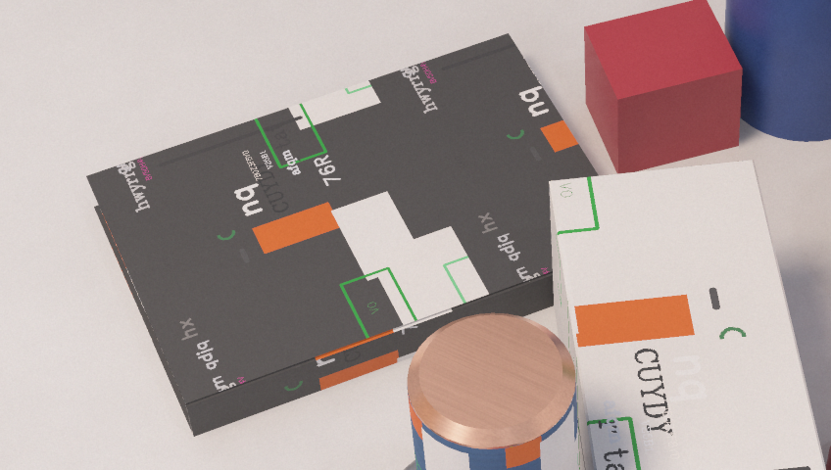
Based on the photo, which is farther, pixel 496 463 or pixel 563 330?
pixel 563 330

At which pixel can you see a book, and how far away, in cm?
(341,229), 95.7 cm

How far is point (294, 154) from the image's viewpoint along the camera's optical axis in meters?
0.985

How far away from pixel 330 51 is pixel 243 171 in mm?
94

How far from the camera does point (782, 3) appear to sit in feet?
3.093

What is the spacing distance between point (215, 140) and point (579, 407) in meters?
0.221

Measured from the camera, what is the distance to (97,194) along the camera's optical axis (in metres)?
0.978

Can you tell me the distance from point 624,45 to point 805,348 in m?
0.144

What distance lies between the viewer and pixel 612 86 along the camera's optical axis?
0.962 meters

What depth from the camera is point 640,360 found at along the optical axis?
0.835 m

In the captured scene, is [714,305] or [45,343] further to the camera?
[45,343]

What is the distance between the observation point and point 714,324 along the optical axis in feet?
2.767

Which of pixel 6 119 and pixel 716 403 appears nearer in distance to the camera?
pixel 716 403

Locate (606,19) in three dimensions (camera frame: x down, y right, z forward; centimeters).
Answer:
(-9.3, 8.2, 105.1)

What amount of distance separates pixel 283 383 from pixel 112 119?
0.569ft

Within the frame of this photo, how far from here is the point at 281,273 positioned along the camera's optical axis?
37.16 inches

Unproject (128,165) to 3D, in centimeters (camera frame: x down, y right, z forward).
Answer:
(-2.8, -11.6, 98.7)

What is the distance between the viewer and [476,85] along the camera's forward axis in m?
1.003
